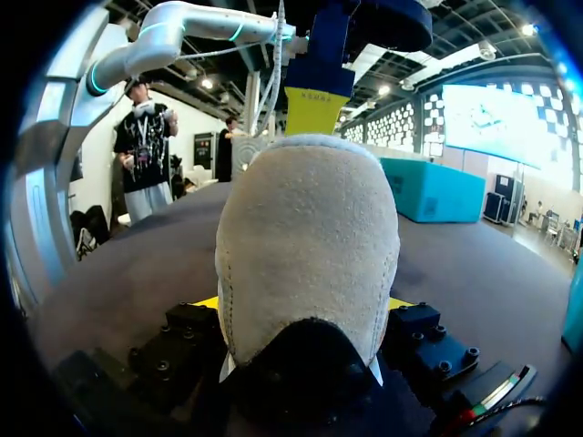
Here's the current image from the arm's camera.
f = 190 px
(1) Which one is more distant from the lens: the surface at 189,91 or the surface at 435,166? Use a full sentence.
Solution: Given the surface at 189,91 and the surface at 435,166, the farther one from the lens is the surface at 189,91.
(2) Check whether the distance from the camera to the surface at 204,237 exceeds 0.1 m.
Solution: yes
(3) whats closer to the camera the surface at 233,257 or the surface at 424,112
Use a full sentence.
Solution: Out of the surface at 233,257 and the surface at 424,112, closest to the camera is the surface at 233,257.
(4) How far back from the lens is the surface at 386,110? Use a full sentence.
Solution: The distance between the lens and the surface at 386,110 is 5.79 m.
